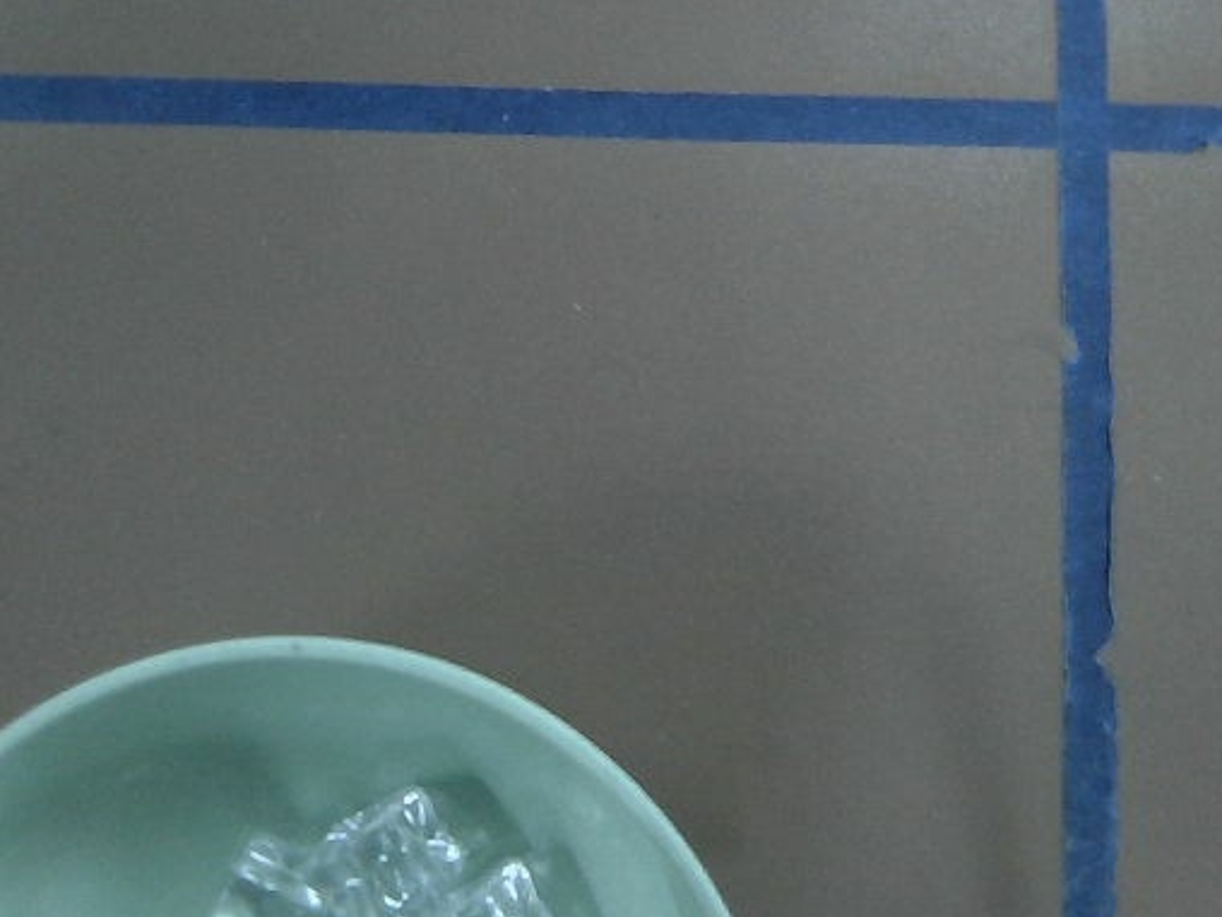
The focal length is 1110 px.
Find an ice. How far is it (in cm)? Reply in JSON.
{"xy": [383, 867], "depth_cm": 19.7}
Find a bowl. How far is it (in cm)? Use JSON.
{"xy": [34, 901], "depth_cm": 17.7}
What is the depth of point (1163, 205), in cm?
21.6
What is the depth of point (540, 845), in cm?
19.4
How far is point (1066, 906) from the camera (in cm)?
20.1
